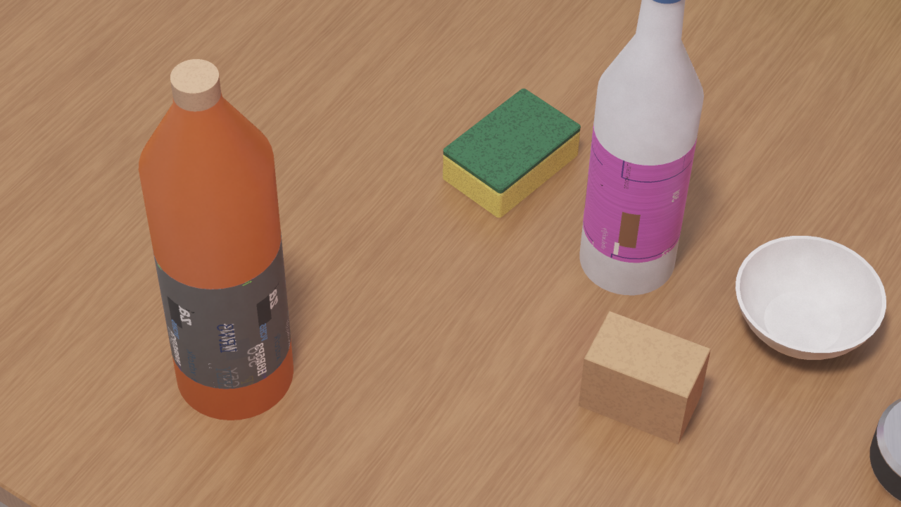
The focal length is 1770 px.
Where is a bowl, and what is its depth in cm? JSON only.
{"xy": [809, 297], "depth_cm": 138.0}
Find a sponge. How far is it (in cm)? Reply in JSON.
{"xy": [511, 152], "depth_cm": 143.0}
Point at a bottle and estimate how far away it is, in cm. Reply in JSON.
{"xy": [217, 249], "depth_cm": 115.4}
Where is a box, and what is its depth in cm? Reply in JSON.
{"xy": [643, 377], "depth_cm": 125.9}
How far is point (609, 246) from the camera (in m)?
1.347
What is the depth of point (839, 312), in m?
1.369
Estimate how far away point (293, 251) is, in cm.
140.8
